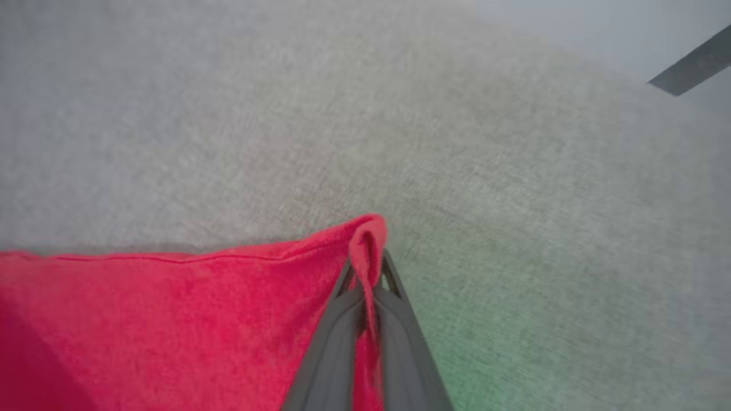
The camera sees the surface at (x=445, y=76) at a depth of 151 mm.
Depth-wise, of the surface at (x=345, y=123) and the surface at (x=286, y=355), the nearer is the surface at (x=286, y=355).
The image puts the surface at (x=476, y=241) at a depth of 130 mm.
